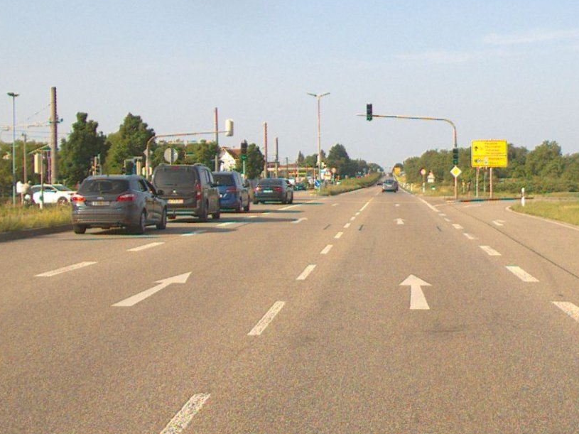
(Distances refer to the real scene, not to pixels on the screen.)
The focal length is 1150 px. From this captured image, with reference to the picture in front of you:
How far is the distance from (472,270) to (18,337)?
30.2 ft

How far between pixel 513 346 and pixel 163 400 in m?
3.60

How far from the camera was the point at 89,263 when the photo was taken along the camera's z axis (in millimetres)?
19660

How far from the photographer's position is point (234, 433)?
6.85 meters

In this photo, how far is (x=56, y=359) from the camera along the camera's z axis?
9698 millimetres

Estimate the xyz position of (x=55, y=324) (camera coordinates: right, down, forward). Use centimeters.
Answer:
(-230, 102, 1176)

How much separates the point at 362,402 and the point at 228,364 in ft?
6.05

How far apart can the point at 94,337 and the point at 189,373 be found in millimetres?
2248

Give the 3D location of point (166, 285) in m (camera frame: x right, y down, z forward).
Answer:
(-1.66, 0.88, 15.97)

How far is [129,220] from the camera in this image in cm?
2923

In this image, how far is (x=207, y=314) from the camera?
12770 millimetres

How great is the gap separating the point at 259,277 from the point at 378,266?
297cm

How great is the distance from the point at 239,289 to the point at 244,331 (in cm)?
413

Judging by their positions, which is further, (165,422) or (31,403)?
(31,403)

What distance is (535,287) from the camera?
15640mm

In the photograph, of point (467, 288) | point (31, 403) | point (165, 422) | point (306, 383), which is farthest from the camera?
point (467, 288)

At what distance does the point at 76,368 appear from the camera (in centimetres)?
927

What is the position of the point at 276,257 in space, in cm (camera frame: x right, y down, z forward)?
(-23, 72, 2148)

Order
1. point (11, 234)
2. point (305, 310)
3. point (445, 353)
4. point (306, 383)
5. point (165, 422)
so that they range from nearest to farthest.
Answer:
point (165, 422)
point (306, 383)
point (445, 353)
point (305, 310)
point (11, 234)

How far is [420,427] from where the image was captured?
6.98 metres

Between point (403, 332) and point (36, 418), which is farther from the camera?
point (403, 332)

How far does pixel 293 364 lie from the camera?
932 centimetres
